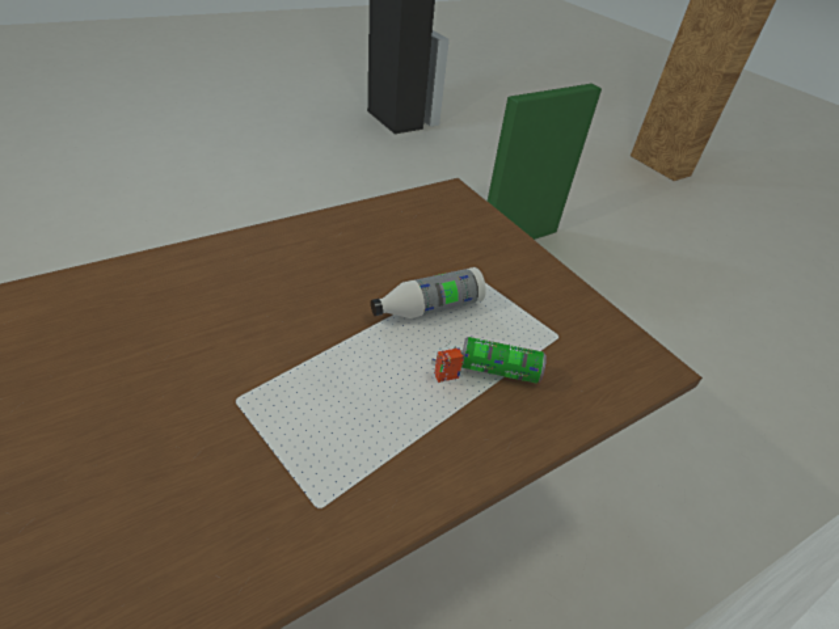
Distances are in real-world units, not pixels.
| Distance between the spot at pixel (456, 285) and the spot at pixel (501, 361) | 6.9 inches |
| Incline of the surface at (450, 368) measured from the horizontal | 90° |
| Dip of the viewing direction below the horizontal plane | 43° |
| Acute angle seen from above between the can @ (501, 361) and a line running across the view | 11° |
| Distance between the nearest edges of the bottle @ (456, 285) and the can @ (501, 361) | 3.5 inches |
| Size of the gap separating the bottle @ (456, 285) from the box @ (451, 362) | 4.6 inches |
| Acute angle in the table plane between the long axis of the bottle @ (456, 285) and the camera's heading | 62° |
